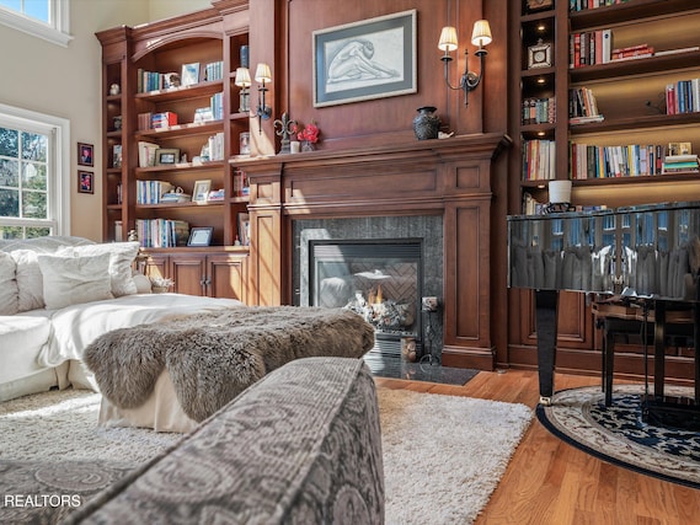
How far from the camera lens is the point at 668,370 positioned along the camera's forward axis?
3129mm

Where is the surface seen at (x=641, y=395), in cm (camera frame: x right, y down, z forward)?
(164, 75, 276)

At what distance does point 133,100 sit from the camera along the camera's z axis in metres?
5.23

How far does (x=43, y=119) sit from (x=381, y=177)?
3339 millimetres

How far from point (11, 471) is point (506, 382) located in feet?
9.39

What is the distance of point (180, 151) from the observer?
5331 mm

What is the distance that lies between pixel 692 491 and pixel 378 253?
8.69 ft

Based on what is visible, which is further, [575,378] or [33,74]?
[33,74]

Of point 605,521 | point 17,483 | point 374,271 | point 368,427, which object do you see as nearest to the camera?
point 368,427

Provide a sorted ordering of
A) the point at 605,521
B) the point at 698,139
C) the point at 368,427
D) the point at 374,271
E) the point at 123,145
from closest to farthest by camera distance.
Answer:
the point at 368,427
the point at 605,521
the point at 698,139
the point at 374,271
the point at 123,145

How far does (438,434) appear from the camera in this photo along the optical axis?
2.17 m

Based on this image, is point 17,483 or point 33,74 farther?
point 33,74

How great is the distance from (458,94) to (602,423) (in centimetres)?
242

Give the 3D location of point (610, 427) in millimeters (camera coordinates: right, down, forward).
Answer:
(1220, 771, 2295)

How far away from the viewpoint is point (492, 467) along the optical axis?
6.01 feet

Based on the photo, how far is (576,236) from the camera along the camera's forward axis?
2106mm

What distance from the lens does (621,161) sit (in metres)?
3.28

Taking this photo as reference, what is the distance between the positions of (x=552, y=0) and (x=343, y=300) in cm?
272

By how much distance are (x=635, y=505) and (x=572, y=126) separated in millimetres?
2560

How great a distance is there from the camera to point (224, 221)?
4890 millimetres

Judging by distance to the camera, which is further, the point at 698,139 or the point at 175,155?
the point at 175,155

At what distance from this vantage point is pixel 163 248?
4.95 m

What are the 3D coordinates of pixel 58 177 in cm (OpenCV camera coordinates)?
(-286, -83, 496)
